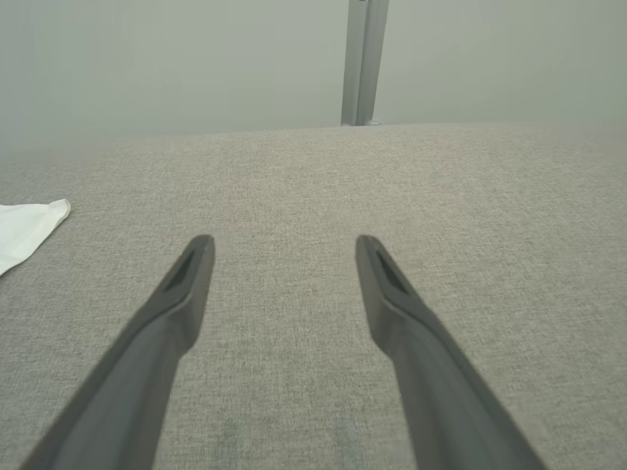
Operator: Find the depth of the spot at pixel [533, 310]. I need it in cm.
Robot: 20.9 centimeters
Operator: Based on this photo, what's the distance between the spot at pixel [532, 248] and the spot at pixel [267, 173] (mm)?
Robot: 207 millimeters
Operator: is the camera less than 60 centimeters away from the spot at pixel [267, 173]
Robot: yes
